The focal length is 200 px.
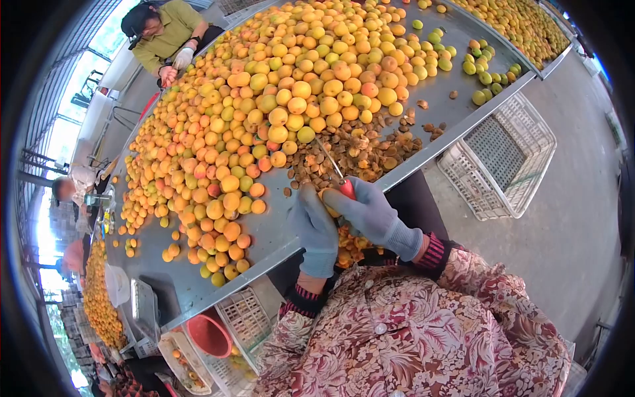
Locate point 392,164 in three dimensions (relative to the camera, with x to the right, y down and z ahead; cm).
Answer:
(13.8, -9.7, 39.7)

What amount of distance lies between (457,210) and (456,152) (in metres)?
0.259

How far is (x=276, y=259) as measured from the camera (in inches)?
16.28

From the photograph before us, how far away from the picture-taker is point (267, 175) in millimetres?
496

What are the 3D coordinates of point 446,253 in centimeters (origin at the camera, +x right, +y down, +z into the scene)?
(16.2, 5.6, 23.3)

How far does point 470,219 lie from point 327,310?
749 millimetres

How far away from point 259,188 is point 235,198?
0.208ft

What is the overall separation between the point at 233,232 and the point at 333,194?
32.5cm

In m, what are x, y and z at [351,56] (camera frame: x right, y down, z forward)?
(0.067, -0.401, 0.413)

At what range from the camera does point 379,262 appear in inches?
15.25

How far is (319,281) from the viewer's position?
293 mm

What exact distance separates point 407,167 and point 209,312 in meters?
0.847

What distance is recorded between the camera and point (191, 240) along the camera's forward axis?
477 millimetres

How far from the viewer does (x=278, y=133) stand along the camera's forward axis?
1.426 feet

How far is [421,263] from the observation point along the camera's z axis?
24.2 centimetres

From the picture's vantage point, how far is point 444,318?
15.7cm

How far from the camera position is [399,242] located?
0.784 feet

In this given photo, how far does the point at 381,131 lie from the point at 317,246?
316 millimetres
